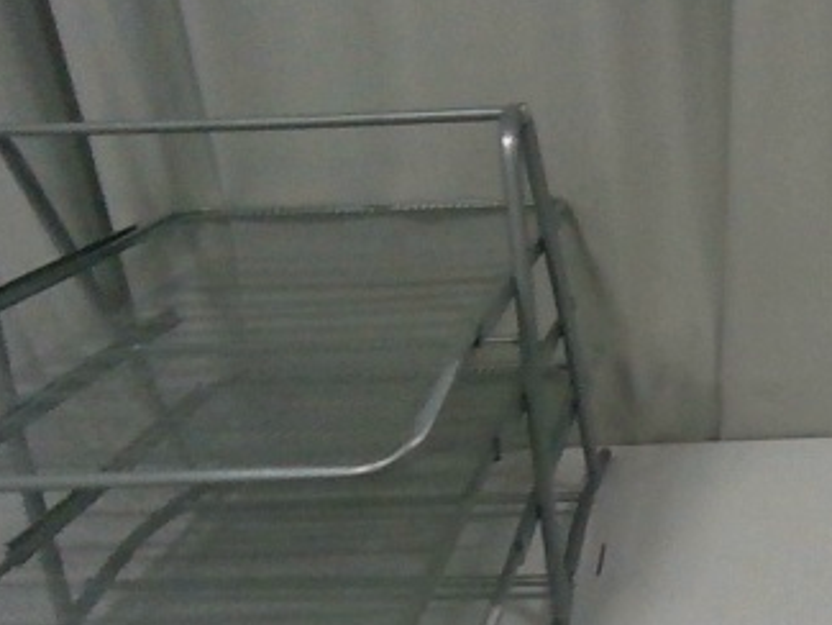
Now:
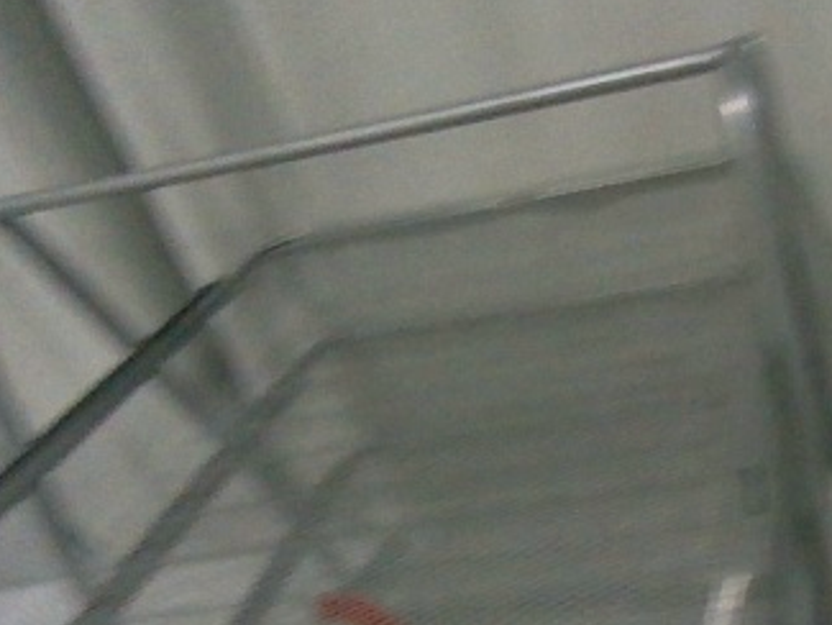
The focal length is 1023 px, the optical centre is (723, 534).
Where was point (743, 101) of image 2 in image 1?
[511, 138]
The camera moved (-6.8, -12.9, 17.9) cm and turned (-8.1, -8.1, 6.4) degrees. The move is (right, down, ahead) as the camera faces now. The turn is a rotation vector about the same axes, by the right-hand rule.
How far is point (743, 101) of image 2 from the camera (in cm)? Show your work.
Same point in image 1: (511, 138)
Lens distortion: small
With the camera's turn undone = (511, 138) rotated by (8.1, 8.1, -6.4) degrees = (597, -8)
Disparity in x = 597 - 743 = -146 px
Pixels from centre = 597 - 723 = -126 px
Depth = (focal length * move right - pixels from centre * move ahead) / disparity = (1023 * (-6.8) - (-126) * 17.9) / (-146) = (-6956.4 - (-2255.4)) / (-146) = -4701 / (-146) = 32.2 cm
